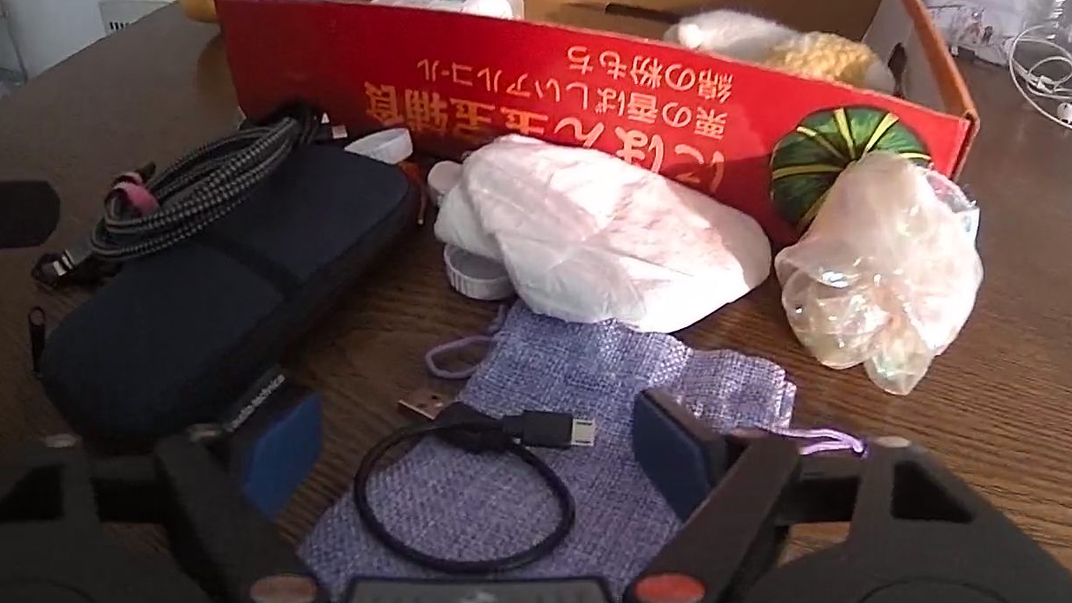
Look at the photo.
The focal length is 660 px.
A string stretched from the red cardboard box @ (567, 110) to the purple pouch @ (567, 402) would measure 113 millimetres.
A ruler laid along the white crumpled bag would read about 110 millimetres.
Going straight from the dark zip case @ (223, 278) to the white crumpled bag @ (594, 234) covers 117 millimetres.
